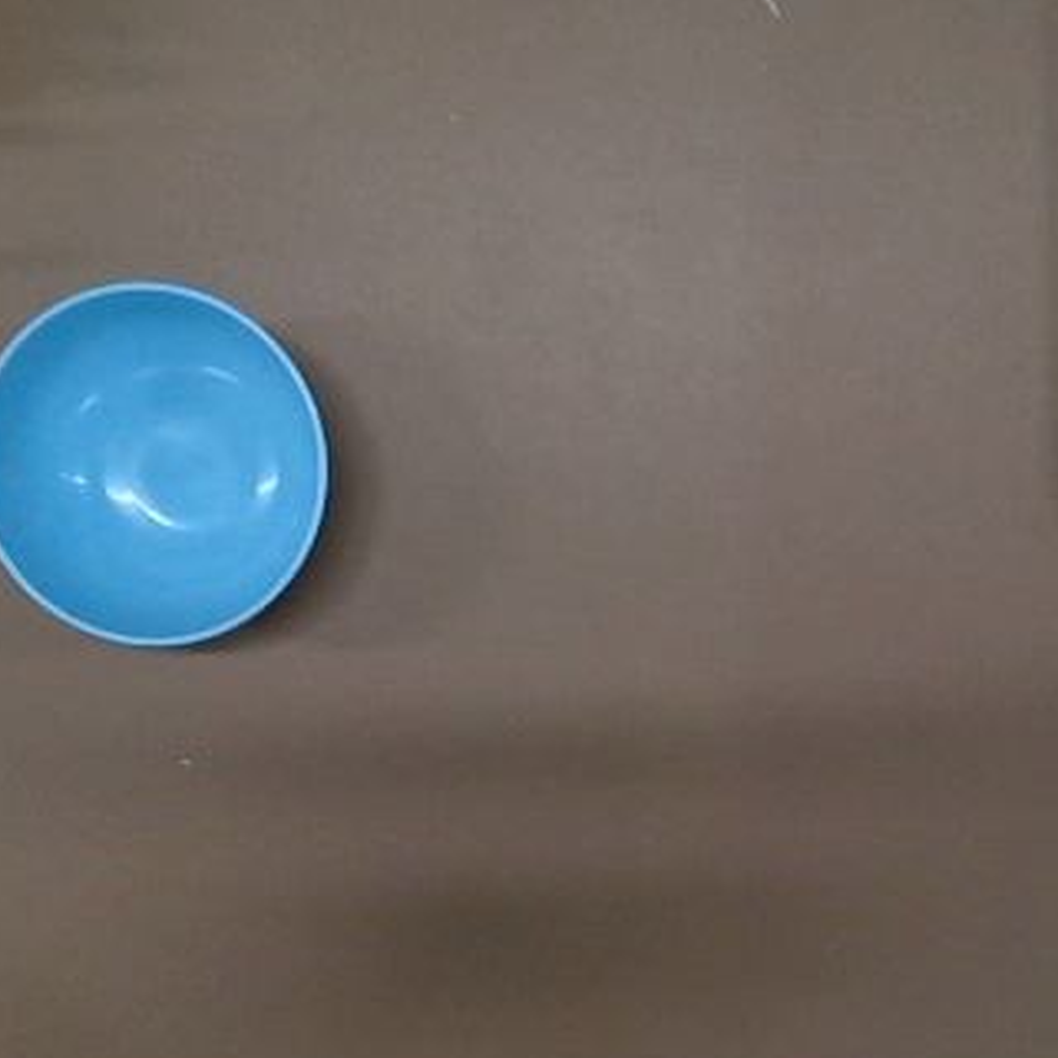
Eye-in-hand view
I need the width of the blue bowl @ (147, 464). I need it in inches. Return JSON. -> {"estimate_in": 5.4}
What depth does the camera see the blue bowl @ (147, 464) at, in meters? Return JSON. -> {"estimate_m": 0.514}
